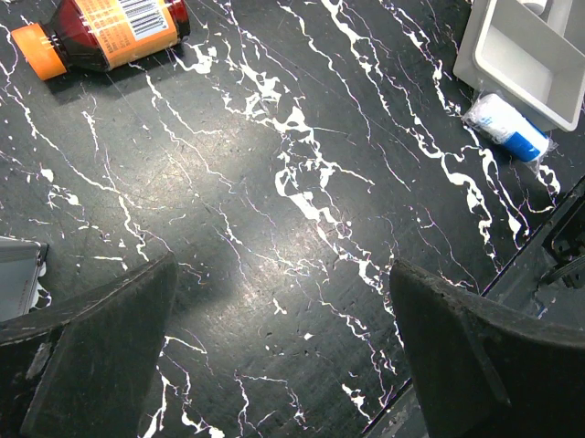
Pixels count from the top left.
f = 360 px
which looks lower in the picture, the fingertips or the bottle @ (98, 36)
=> the fingertips
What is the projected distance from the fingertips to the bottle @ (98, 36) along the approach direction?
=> 13.5 cm
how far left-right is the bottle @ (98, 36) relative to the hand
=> 11.0 cm to the left
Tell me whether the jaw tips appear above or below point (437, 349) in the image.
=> above
